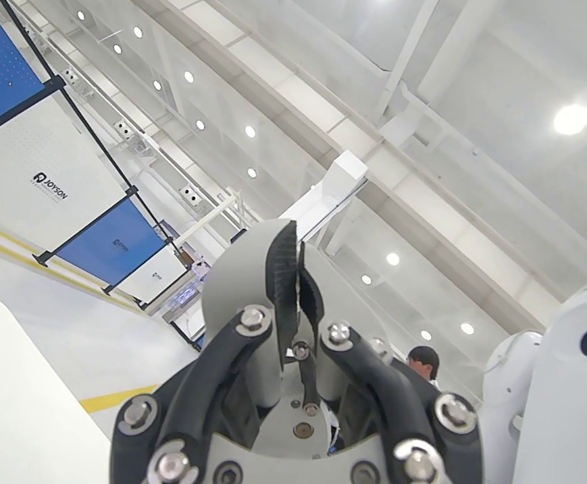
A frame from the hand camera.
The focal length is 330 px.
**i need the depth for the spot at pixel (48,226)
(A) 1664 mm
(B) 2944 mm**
(B) 2944 mm

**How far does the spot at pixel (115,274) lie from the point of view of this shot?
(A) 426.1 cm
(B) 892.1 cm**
(A) 426.1 cm

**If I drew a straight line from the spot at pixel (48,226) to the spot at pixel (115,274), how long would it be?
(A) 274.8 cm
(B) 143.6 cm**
(B) 143.6 cm

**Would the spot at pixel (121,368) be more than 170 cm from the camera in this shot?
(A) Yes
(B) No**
(A) Yes

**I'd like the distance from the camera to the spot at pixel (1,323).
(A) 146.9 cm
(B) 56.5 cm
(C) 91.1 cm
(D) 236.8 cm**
(B) 56.5 cm

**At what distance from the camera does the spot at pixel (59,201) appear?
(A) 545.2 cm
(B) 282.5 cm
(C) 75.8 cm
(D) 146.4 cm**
(B) 282.5 cm

